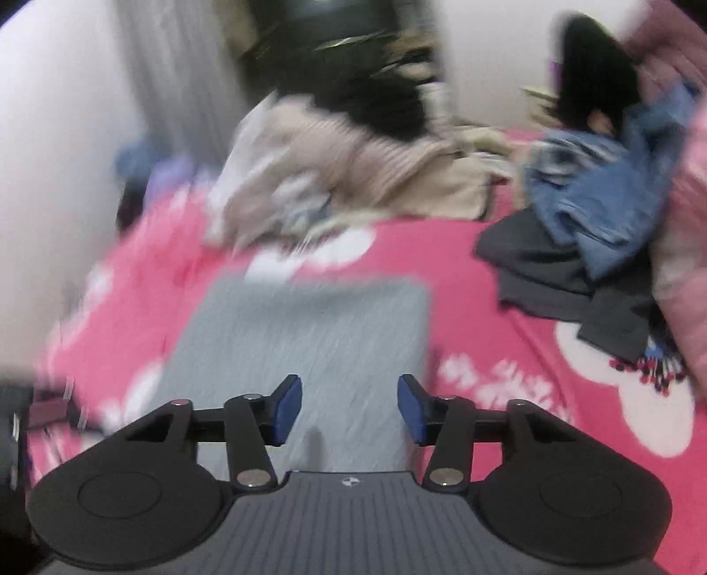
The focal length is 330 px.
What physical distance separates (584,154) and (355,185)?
0.35m

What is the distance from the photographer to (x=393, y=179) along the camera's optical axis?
454mm

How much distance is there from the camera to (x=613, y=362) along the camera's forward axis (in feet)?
0.73

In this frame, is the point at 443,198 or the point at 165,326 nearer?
the point at 165,326

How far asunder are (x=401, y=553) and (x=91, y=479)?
0.06 meters

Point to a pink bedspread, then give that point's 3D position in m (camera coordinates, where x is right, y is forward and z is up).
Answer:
(477,274), at (0.137, 0.341, 0.032)

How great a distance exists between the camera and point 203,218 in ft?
2.10

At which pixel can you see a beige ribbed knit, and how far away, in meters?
(353, 168), 0.480 meters

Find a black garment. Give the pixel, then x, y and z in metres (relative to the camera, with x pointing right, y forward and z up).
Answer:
(376,102), at (0.038, 0.442, 0.310)

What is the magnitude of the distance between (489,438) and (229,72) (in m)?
1.84

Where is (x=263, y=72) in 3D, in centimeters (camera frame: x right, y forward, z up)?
(-87.0, 259.2, 227.5)

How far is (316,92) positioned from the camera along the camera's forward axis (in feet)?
1.71

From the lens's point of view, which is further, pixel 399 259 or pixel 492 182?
pixel 492 182

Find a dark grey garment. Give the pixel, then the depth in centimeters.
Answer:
[552,274], 30.9 centimeters

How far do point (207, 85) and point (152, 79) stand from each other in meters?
0.35

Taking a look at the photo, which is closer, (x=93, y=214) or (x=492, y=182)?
(x=492, y=182)

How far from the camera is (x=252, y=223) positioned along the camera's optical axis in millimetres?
489

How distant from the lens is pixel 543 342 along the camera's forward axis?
25.0cm

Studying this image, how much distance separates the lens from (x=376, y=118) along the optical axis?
17.30 inches

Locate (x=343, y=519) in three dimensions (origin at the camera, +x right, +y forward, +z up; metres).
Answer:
(-0.001, 0.048, -0.036)

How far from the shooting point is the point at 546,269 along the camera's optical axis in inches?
12.44
